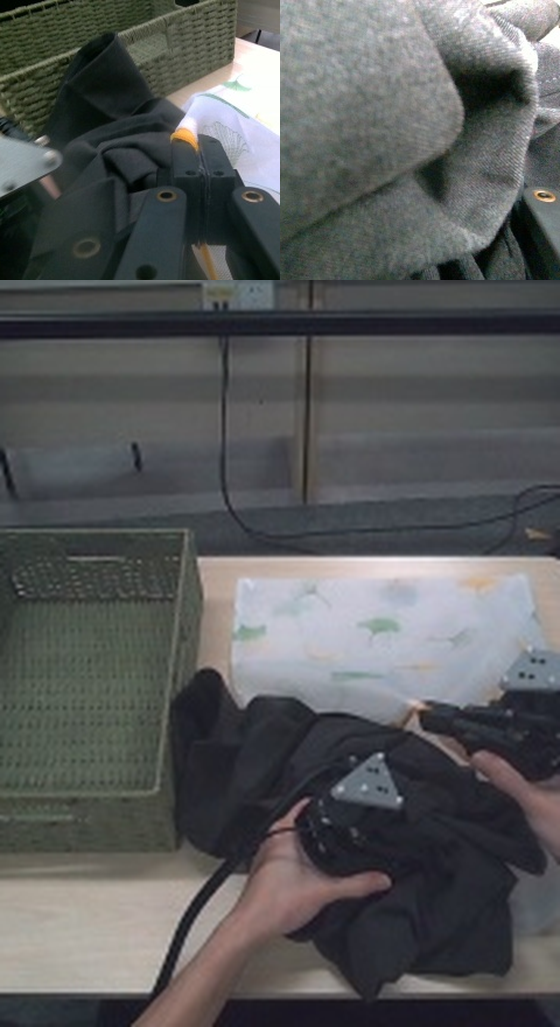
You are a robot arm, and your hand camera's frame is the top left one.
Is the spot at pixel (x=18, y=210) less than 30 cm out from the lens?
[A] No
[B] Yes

B

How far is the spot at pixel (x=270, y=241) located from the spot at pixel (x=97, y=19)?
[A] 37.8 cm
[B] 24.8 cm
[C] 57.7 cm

C

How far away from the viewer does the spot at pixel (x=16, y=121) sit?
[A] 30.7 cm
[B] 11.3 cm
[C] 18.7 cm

A

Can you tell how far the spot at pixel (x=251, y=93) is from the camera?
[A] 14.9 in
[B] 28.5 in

A

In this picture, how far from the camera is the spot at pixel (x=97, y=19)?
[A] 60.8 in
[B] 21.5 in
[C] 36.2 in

B

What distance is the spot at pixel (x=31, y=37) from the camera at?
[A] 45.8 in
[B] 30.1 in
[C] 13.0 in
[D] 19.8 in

D

